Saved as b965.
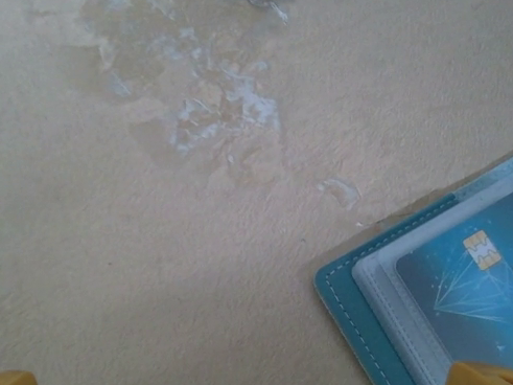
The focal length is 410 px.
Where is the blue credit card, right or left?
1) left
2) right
2
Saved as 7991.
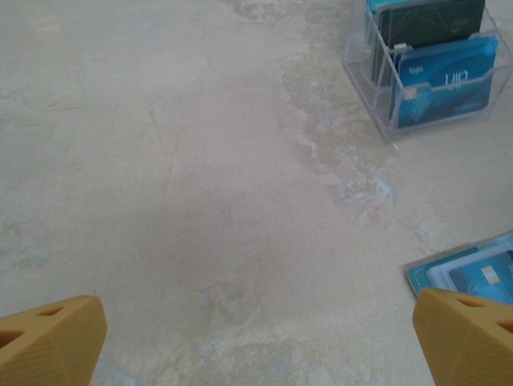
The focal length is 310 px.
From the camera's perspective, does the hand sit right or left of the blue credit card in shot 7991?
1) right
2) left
2
